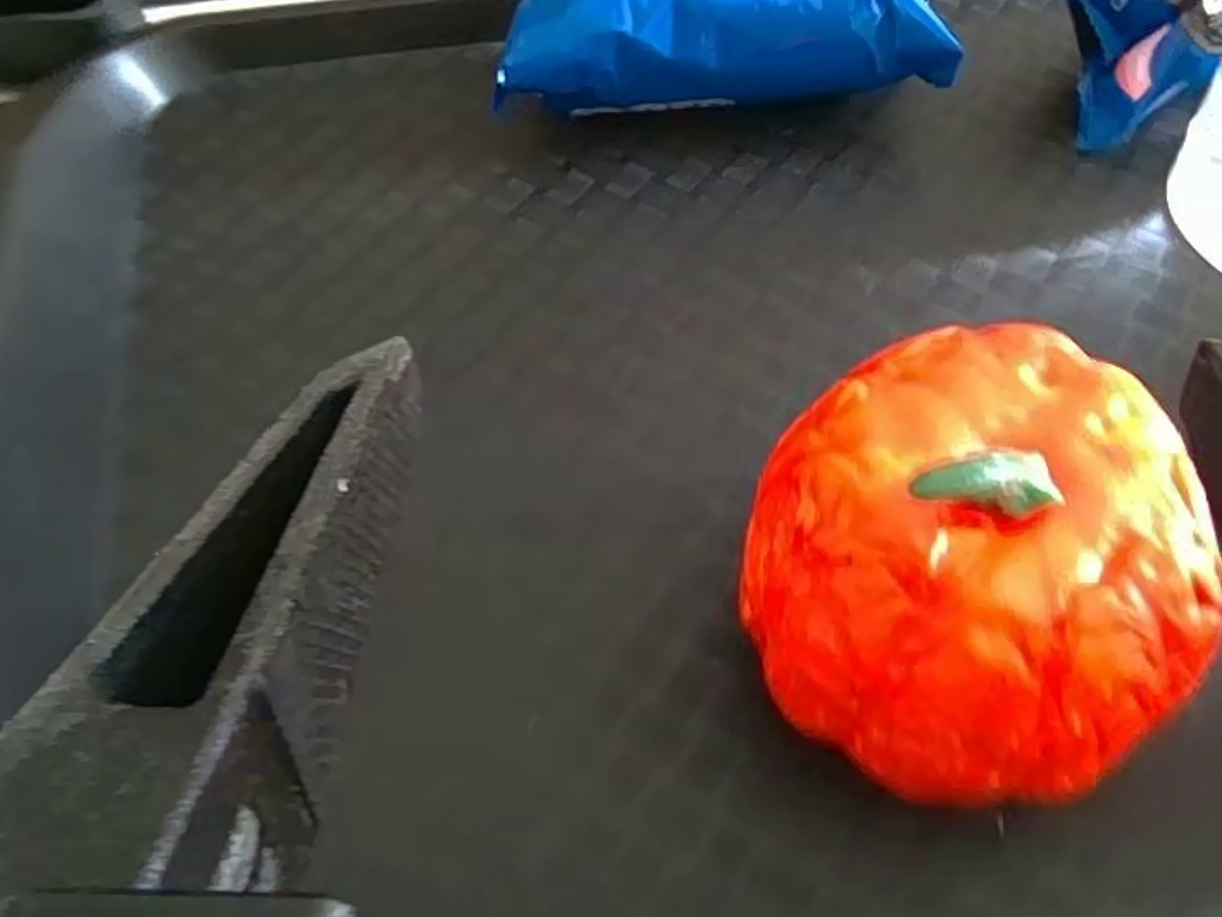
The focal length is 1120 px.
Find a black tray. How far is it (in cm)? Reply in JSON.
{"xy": [254, 202], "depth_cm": 26.9}
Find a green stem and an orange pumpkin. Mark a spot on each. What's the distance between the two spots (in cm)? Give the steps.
Green stem: at (997, 478), depth ≈ 15.8 cm
Orange pumpkin: at (981, 564), depth ≈ 15.8 cm
Difference in the image plane ≈ 1.2 cm
Depth difference = 15.8 − 15.8 = 0.0 cm
Straight-line distance = √(difference in the image plane² + depth difference²) = √(1.2² + 0.0²) = 1.2 cm
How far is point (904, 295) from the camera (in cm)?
26.1
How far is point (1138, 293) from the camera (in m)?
0.263
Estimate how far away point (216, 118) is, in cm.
28.8
